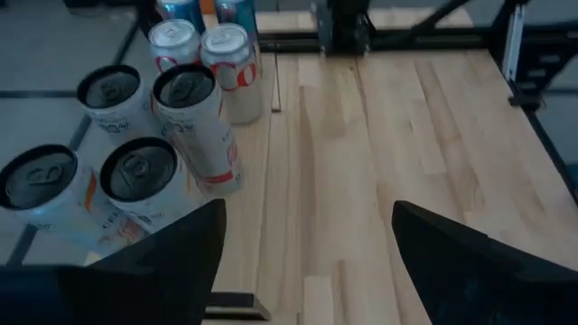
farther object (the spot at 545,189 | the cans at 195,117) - the spot at 545,189
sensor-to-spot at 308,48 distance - 737mm
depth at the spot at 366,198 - 518mm
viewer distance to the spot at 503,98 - 634mm
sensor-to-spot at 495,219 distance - 488mm
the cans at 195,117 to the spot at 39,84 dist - 2440mm
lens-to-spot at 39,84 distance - 1978mm
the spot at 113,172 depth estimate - 207mm
